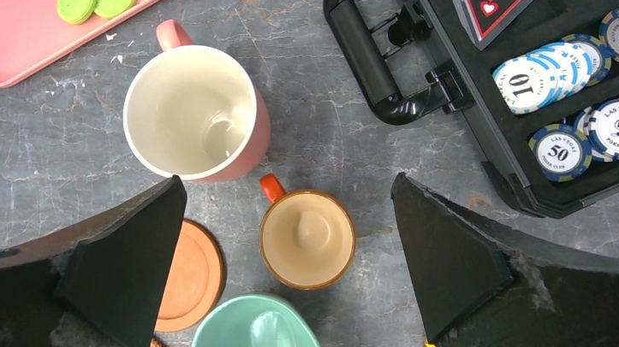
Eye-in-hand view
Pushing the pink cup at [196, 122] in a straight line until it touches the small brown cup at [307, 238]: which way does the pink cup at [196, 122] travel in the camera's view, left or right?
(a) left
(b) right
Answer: b
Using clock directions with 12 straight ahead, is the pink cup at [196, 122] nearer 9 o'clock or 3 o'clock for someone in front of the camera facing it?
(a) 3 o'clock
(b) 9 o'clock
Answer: a
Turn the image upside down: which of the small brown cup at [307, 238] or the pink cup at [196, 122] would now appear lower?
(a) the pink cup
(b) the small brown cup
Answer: a
